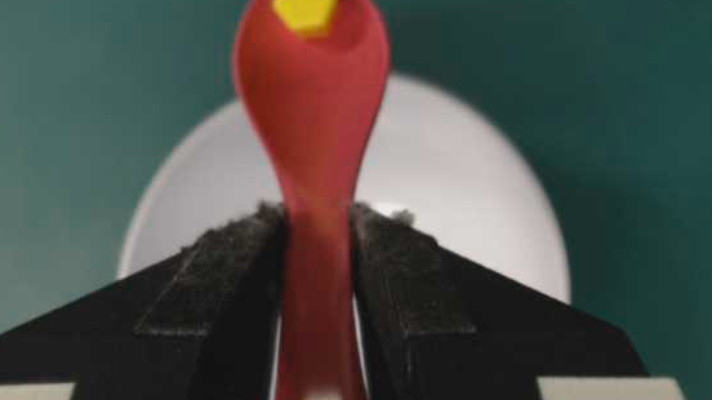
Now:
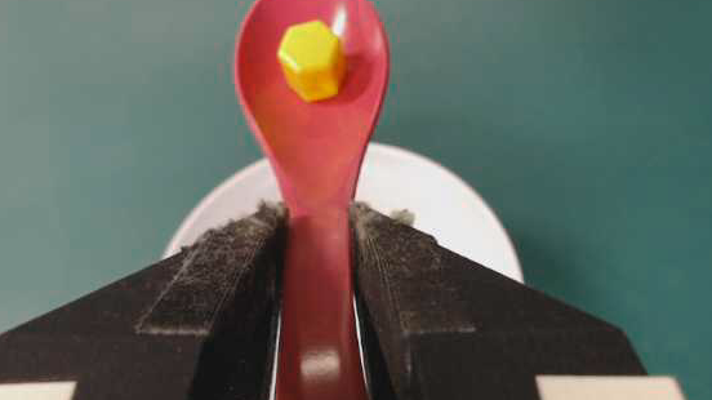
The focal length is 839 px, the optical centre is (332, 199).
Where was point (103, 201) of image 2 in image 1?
[69, 113]
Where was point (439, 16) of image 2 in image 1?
out of view
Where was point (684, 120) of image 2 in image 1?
out of view
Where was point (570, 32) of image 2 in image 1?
out of view
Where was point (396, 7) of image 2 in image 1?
out of view
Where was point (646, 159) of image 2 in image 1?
out of view
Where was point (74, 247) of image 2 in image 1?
[37, 169]
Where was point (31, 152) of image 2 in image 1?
out of view
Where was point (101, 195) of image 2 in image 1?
[65, 105]
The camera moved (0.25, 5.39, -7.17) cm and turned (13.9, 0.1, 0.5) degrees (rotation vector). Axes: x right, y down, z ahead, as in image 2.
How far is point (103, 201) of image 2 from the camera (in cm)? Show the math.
In image 1: (69, 113)
Lens distortion: small
Corrected for the turn = (69, 113) rotated by (-13.9, -0.1, -0.5) degrees = (66, 320)
Parallax in y = 320 − 201 = 119 px
Pixels from centre = 320 − 199 = 121 px
Depth = (focal length × move down − pixels from centre × move ahead) / parallax = (839 × 5.39 − 121 × (-7.17)) / 119 = (4522.21 − (-867.57)) / 119 = 5389.78 / 119 = 45.3 cm
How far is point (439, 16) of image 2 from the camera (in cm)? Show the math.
In image 1: out of view, so can't triangulate
Estimated depth ≈ 49.3 cm
